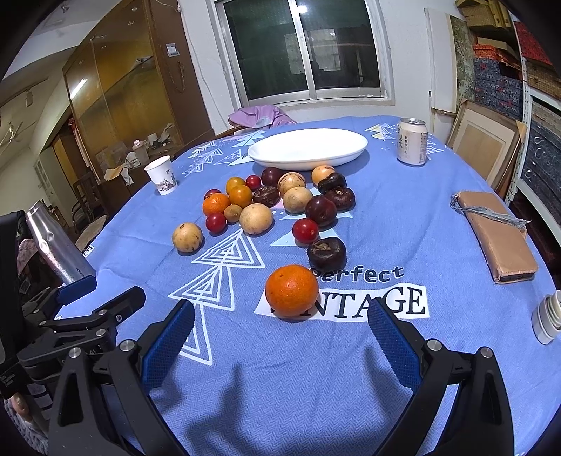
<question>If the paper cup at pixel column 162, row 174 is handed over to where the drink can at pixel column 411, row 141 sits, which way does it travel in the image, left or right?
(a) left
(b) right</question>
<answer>b</answer>
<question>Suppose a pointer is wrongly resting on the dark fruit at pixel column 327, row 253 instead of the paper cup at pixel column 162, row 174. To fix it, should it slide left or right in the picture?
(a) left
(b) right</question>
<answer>a</answer>
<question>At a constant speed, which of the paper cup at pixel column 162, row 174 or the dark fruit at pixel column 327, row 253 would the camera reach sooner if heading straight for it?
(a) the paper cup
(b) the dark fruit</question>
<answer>b</answer>
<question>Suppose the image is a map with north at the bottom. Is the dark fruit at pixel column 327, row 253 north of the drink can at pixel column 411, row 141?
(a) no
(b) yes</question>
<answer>b</answer>
